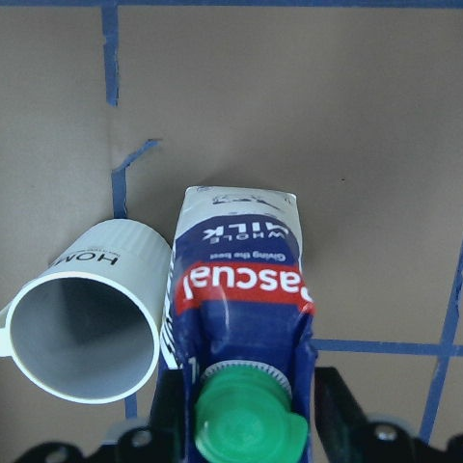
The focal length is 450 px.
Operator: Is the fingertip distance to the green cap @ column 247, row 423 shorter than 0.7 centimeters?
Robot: no
